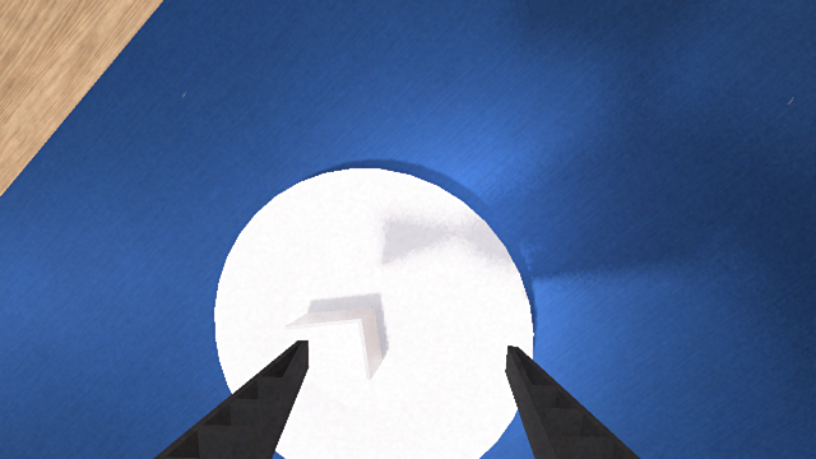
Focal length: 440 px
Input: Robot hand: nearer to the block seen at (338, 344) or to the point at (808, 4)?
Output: block seen at (338, 344)
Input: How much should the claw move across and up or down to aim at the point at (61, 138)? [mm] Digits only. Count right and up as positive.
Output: (-190, +65)
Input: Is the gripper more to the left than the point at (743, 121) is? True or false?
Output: True
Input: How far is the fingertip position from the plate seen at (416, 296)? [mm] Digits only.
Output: 64
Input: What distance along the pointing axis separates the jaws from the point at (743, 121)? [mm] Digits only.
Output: 58
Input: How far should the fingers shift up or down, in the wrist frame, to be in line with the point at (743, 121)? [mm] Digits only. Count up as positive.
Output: +74
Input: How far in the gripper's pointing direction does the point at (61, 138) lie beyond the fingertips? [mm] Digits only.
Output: 114
